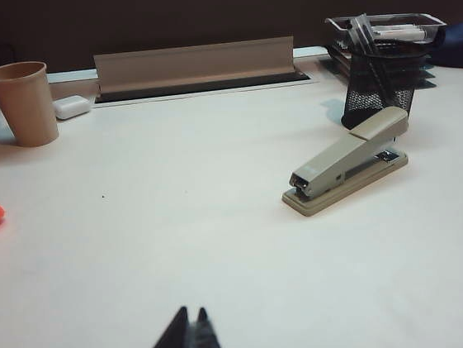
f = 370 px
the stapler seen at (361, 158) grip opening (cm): 5.3
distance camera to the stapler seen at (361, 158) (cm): 36.8
